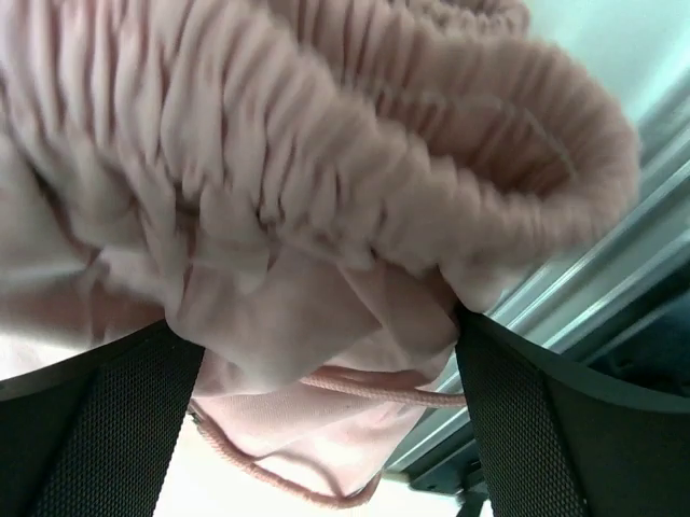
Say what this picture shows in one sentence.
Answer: A close-up of bunched pink fabric with a gathered, elastic-looking edge, between two dark gripper fingers.
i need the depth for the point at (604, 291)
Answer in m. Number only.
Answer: 0.154
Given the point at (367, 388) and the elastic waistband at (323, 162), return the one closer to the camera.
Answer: elastic waistband
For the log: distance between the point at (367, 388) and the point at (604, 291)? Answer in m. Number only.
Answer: 0.098
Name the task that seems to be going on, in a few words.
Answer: Handling a pink garment or cloth.
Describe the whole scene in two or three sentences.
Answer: Soft pink fabric with a ruffled, gathered band fills much of the view, and a thin pink cord or corded edge shows lower down. Two dark, textured gripper fingers reach in from the lower left and lower right. Behind the fabric are a pale surface and blurry silvery and dark strips on the right.
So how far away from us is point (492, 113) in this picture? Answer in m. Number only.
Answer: 0.085
